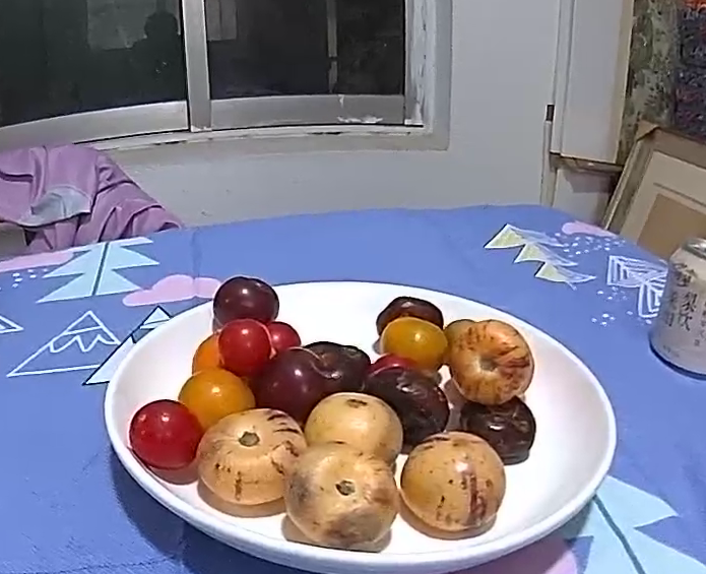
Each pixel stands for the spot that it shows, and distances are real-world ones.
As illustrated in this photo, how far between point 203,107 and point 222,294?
1201 millimetres

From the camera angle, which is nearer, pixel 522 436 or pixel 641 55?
pixel 522 436

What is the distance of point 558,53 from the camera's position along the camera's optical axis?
59.33 inches

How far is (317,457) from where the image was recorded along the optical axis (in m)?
0.23

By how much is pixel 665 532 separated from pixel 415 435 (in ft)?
0.45

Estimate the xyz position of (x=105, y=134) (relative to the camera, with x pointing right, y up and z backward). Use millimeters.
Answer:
(-577, 395, -1413)

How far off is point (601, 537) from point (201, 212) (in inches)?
51.11

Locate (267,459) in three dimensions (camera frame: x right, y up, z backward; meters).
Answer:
(-0.034, -0.069, -0.243)

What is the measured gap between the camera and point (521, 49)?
1488 mm

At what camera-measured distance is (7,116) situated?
134.6 cm

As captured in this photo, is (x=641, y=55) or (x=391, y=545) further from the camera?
(x=641, y=55)

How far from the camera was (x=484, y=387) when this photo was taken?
29.1cm

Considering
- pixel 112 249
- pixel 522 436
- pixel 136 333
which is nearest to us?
pixel 522 436

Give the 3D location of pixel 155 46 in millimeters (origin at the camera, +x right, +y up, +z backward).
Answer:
(-441, 605, -1391)

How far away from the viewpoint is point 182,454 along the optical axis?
0.25 meters

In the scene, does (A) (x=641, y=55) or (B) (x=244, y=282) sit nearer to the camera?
(B) (x=244, y=282)

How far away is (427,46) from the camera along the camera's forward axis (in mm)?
1525

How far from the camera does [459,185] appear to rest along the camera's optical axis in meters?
1.59

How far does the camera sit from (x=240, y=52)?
4.744ft

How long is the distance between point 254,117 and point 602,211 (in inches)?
38.37

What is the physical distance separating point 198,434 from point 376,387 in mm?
86

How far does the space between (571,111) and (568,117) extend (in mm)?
19

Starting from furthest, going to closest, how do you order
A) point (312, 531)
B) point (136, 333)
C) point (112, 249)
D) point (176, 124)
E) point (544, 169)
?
point (544, 169) → point (176, 124) → point (112, 249) → point (136, 333) → point (312, 531)
